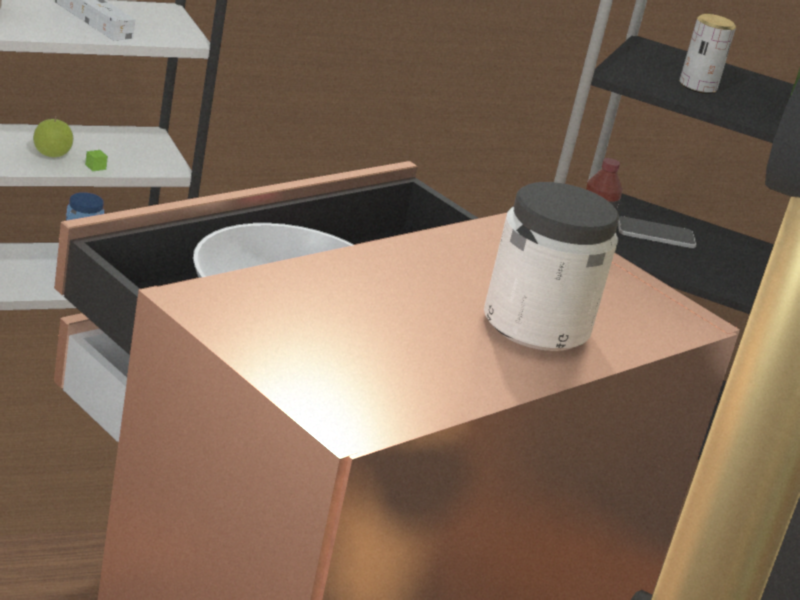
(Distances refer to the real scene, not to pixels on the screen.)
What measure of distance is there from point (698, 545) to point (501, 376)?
0.187 metres

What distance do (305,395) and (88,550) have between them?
0.439 m

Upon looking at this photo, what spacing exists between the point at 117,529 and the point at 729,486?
484 mm

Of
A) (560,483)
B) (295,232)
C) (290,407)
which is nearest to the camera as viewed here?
(290,407)

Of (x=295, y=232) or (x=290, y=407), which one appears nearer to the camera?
(x=290, y=407)

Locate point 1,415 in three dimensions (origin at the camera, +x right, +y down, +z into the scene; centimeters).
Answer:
(-64.9, 18.8, 268.0)

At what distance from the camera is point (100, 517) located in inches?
98.15

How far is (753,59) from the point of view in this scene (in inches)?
204.09

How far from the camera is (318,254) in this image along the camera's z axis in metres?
1.299

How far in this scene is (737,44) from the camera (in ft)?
17.368

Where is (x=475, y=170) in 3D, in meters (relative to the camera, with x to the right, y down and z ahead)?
(0.182, -0.312, 3.962)

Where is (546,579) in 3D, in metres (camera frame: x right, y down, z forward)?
(0.116, 0.221, 1.300)

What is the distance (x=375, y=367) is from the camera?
116.1cm

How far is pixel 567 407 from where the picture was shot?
1198 millimetres

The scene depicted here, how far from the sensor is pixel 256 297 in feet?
3.996

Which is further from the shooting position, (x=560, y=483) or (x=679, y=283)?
(x=679, y=283)

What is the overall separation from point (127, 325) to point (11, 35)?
5.296 feet

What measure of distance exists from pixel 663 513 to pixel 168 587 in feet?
1.383

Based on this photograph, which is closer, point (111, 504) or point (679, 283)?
point (111, 504)

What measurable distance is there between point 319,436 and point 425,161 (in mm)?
2916

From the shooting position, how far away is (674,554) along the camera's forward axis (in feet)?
3.680

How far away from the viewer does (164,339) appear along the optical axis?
1180 millimetres

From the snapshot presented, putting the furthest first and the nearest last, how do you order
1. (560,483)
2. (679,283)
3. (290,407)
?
(679,283) > (560,483) > (290,407)
